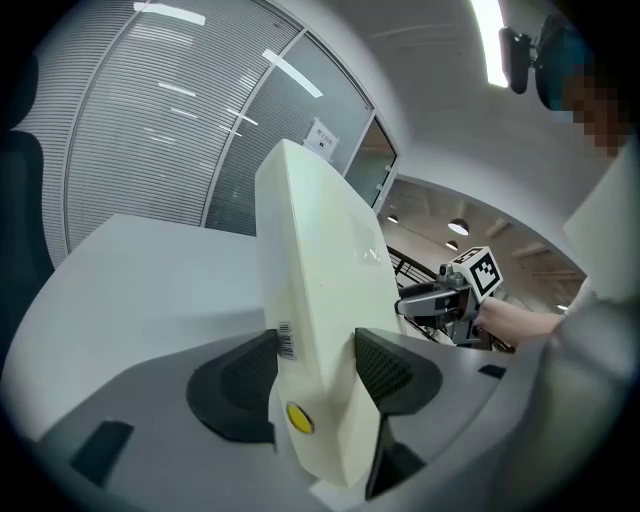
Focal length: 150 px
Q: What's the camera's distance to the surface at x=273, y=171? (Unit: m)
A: 0.107 m
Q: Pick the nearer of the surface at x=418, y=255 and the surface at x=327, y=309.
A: The surface at x=327, y=309
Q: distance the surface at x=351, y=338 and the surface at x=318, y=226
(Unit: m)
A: 0.084 m
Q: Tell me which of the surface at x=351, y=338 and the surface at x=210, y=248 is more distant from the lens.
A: The surface at x=210, y=248
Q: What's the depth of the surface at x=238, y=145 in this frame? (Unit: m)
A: 0.692 m
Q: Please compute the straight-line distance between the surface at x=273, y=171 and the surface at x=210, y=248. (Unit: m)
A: 0.385 m
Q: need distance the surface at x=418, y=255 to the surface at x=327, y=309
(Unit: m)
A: 5.366 m
